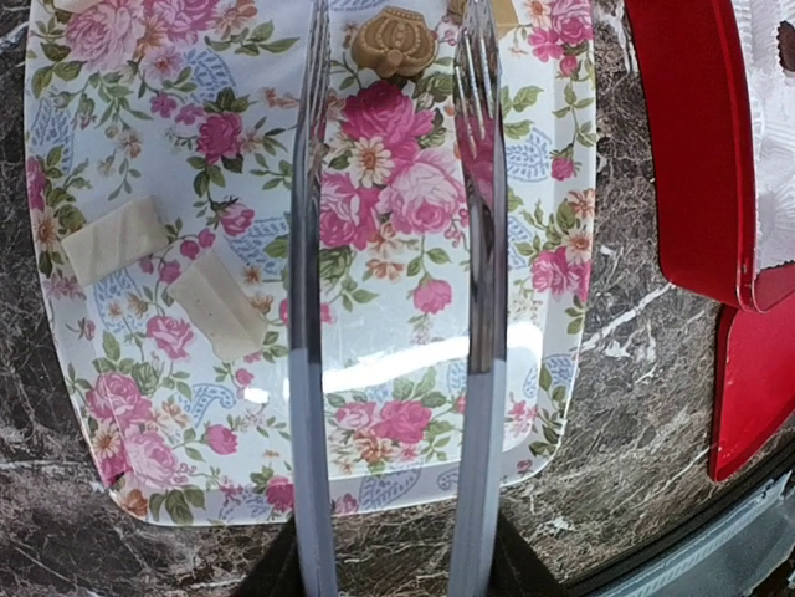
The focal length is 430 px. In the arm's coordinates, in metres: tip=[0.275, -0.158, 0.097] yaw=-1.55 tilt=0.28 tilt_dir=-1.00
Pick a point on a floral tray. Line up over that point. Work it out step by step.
Floral tray: pixel (162, 100)
Where the gripper would land: (347, 382)
Offset right in the image ≈ -0.062 m
Offset up in the image ≈ 0.112 m
Image right, in the arm's axes = (cos(yaw), sin(yaw)) = (cos(-1.55), sin(-1.55)) = (0.021, -1.000)
Image up, in the arm's axes = (-sin(yaw), cos(yaw)) = (1.000, 0.021)
Move = offset right × image right + offset up × image up = -0.062 × (0.021, -1.000) + 0.112 × (1.000, 0.021) = (0.111, 0.064) m
New position = tip + move = (0.275, -0.158) + (0.111, 0.064) = (0.386, -0.094) m
Length of the move = √(0.111² + 0.064²) = 0.128 m
Lined up before moving (within 0.02 m)? 0.128 ≥ 0.02, so no
